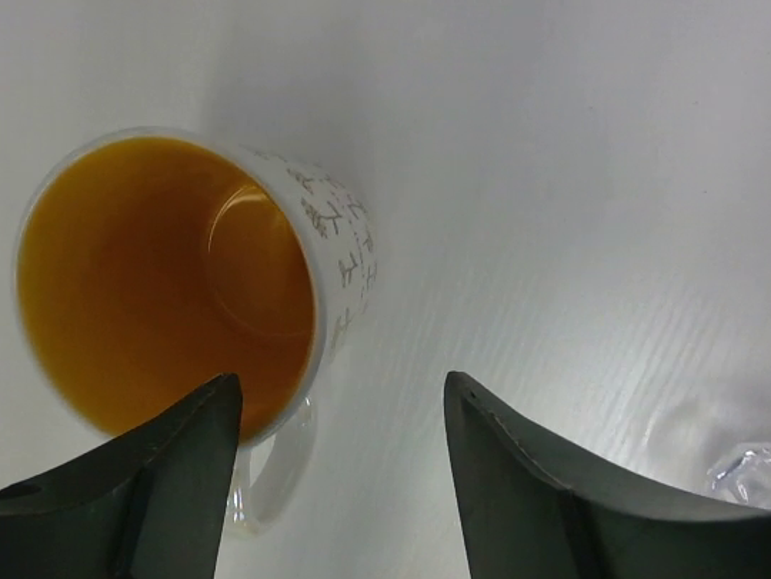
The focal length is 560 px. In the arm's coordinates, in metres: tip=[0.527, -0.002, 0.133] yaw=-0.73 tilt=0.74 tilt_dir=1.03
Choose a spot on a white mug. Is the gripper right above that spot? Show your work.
White mug: at (327, 220)
Where the gripper would land: (383, 322)
Offset right in the picture ≈ -0.007 m
Offset up in the picture ≈ 0.044 m
Picture right, in the arm's axes = (cos(yaw), sin(yaw)) = (cos(-0.73), sin(-0.73)) = (0.745, -0.667)
Picture up, in the arm's axes = (-sin(yaw), cos(yaw)) = (0.667, 0.745)
Move = offset right * picture right + offset up * picture up = -0.007 * (0.745, -0.667) + 0.044 * (0.667, 0.745) = (0.024, 0.037) m
Target = tip + move = (0.527, -0.002) + (0.024, 0.037) = (0.551, 0.035) m
Length of the move = sqrt(0.024^2 + 0.037^2) = 0.044 m
Lined up (within 0.02 m)? 0.044 >= 0.02, so no
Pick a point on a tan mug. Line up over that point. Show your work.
Tan mug: at (184, 258)
Where the gripper would land: (383, 322)
Offset right in the picture ≈ -0.080 m
Offset up in the picture ≈ 0.031 m
Picture right, in the arm's axes = (cos(yaw), sin(yaw)) = (cos(-0.73), sin(-0.73)) = (0.745, -0.667)
Picture up, in the arm's axes = (-sin(yaw), cos(yaw)) = (0.667, 0.745)
Move = offset right * picture right + offset up * picture up = -0.080 * (0.745, -0.667) + 0.031 * (0.667, 0.745) = (-0.039, 0.076) m
Target = tip + move = (0.527, -0.002) + (-0.039, 0.076) = (0.488, 0.074) m
Length of the move = sqrt((-0.039)^2 + 0.076^2) = 0.085 m
Already lined up (within 0.02 m)? 0.085 >= 0.02, so no
